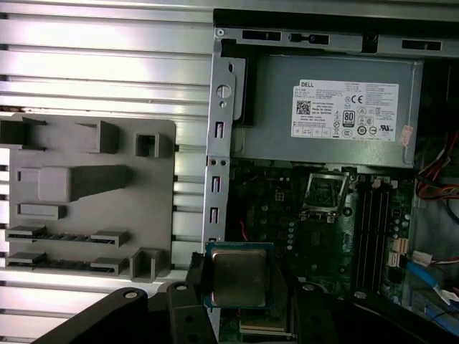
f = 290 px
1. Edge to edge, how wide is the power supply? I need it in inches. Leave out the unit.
3
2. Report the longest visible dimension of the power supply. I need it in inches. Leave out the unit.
5
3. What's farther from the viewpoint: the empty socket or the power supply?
empty socket
